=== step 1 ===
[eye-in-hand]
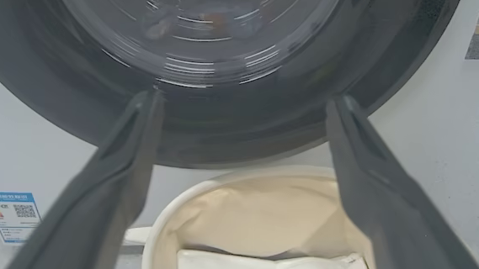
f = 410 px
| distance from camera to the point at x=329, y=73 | 43 centimetres |
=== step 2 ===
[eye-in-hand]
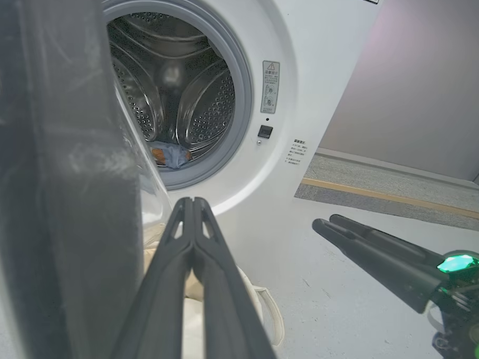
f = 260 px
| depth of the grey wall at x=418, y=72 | 125 centimetres |
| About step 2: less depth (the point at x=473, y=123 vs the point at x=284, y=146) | The point at x=284, y=146 |
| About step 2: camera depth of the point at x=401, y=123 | 138 centimetres |
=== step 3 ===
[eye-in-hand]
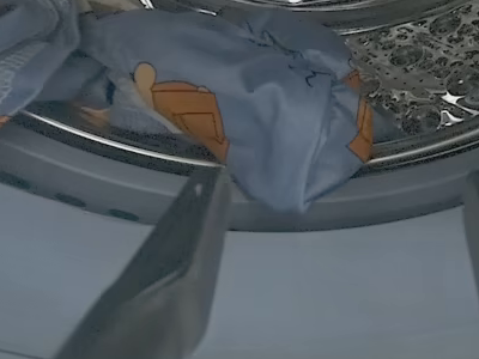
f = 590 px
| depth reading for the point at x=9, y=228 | 23 centimetres |
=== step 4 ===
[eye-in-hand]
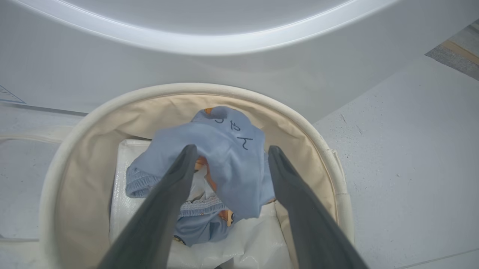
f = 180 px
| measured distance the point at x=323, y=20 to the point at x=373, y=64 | 9 centimetres |
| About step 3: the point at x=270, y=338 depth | 19 centimetres |
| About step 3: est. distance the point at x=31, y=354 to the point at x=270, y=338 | 8 centimetres |
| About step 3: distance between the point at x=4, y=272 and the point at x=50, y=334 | 3 centimetres |
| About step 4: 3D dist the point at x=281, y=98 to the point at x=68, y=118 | 40 centimetres |
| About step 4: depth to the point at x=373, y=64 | 20 centimetres |
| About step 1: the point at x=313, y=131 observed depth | 45 centimetres |
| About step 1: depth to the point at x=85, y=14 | 42 centimetres |
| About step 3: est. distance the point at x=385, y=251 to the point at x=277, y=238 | 4 centimetres |
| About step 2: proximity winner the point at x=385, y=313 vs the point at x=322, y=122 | The point at x=322, y=122 |
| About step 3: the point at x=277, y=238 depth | 22 centimetres |
